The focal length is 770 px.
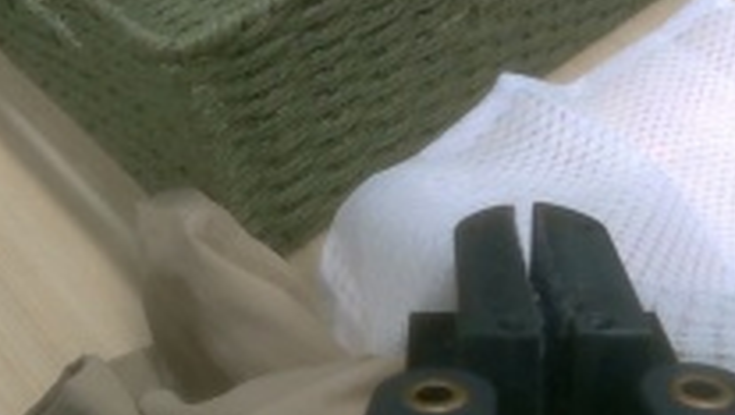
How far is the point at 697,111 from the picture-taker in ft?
1.247

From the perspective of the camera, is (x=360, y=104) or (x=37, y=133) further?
(x=37, y=133)

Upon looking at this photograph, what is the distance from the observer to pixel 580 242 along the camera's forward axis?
96 mm

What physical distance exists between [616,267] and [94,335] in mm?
280

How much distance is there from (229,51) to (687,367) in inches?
8.81

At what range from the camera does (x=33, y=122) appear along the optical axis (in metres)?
0.416

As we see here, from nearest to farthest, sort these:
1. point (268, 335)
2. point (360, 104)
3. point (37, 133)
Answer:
point (268, 335) → point (360, 104) → point (37, 133)

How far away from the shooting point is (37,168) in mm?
393

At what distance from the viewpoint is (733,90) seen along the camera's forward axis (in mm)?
389

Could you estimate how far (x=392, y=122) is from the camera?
13.58 inches

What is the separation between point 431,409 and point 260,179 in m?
0.250

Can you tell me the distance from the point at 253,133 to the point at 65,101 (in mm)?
153

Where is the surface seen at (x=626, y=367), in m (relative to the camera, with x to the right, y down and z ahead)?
(0.026, 0.016, 0.075)

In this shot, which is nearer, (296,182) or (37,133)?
(296,182)

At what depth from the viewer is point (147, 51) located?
26.4 centimetres

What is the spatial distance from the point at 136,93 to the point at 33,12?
0.088 metres

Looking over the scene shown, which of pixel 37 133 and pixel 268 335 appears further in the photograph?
pixel 37 133

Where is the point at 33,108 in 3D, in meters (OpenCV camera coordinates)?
(-0.172, -0.052, 0.424)

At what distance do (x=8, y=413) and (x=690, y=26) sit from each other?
15.29 inches

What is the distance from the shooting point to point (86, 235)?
0.362m

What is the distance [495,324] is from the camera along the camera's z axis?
0.078 m

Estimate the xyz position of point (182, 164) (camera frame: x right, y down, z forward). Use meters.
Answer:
(-0.071, -0.017, 0.315)

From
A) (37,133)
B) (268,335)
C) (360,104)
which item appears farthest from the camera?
(37,133)
